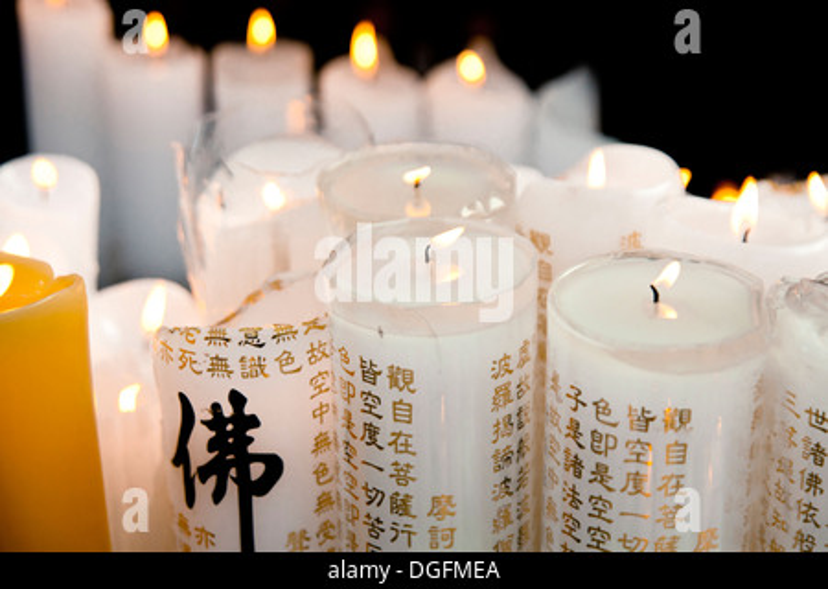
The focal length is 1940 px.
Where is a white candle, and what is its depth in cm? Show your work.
Pixel: (433, 385)
Endpoints: (429, 219), (440, 547)
Size in the image = sqrt((440 - 429)^2 + (547 - 219)^2) = 328 px
Actual size: about 11.5 cm
Depth = focal length * actual size / size in the image = 1940 * 11.5 / 328 = 68.0 cm
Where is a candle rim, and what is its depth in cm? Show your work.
Pixel: (670, 352)
Endpoints: (547, 302), (766, 332)
Size in the image = sqrt((766 - 547)^2 + (332 - 302)^2) = 221 px
Actual size: about 7.4 cm
Depth = focal length * actual size / size in the image = 1940 * 7.4 / 221 = 65.0 cm
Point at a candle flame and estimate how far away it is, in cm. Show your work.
Pixel: (746, 210)
Endpoints: (742, 240), (751, 177)
Size in the image = sqrt((751 - 742)^2 + (240 - 177)^2) = 64 px
Actual size: about 2.4 cm
Depth = focal length * actual size / size in the image = 1940 * 2.4 / 64 = 72.8 cm
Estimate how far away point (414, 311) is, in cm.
66.3
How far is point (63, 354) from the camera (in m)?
0.695
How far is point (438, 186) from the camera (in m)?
0.777
